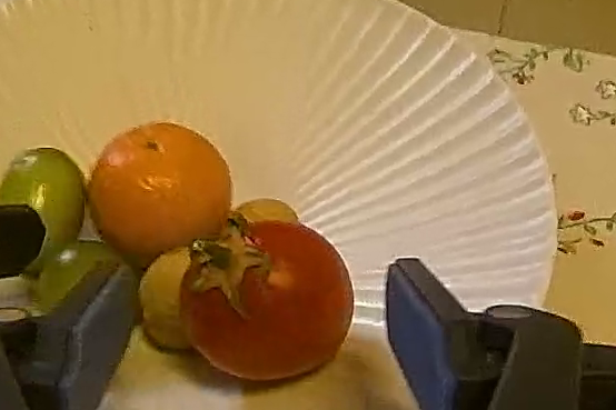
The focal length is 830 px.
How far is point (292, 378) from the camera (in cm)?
19.0
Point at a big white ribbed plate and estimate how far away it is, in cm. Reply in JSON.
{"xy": [340, 105], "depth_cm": 26.0}
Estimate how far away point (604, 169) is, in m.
0.255
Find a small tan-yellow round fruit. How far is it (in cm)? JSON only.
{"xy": [161, 285], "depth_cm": 20.3}
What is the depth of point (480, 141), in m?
0.226
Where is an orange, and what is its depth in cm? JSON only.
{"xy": [161, 185], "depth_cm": 21.9}
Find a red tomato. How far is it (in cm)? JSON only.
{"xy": [266, 290], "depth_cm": 17.3}
